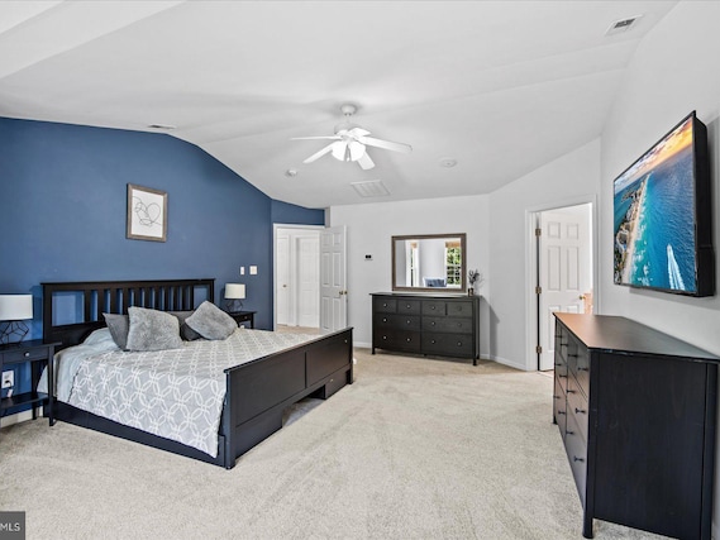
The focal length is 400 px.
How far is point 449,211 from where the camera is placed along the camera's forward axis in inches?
232

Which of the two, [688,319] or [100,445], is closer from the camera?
[688,319]

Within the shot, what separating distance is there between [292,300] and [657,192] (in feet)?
22.7

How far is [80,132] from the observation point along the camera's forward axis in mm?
3568

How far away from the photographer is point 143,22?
6.49 ft

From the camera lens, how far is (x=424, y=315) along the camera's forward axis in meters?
5.60

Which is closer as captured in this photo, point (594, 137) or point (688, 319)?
point (688, 319)

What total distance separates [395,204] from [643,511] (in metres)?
4.92

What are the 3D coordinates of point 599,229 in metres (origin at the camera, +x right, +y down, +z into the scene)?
(2.27, -0.38, 3.90)

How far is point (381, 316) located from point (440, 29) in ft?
13.7

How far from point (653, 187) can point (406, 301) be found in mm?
3661

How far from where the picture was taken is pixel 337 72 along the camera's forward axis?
269 centimetres

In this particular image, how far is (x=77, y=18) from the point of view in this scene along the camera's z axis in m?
1.95

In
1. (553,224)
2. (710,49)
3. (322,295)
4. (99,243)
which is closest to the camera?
(710,49)

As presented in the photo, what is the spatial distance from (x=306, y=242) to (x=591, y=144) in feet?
17.8

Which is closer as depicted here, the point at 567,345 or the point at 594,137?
the point at 567,345

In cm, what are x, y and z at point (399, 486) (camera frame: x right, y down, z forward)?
(23, 127, 234)

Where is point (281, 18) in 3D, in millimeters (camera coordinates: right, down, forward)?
(-409, -1305, 2053)

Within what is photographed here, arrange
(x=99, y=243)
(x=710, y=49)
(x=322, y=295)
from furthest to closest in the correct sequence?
(x=322, y=295)
(x=99, y=243)
(x=710, y=49)

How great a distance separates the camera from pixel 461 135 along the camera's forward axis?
13.6 feet

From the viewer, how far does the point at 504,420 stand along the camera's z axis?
3394 millimetres

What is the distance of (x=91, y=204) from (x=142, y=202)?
52 centimetres

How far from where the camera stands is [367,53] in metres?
2.45
